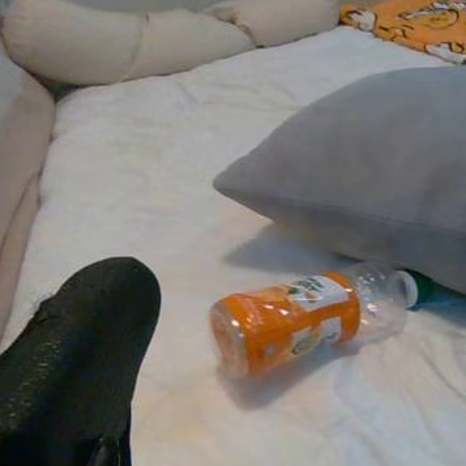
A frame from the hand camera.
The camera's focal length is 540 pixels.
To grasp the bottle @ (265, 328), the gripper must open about 4.8 cm.
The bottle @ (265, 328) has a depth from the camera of 33.9 cm.
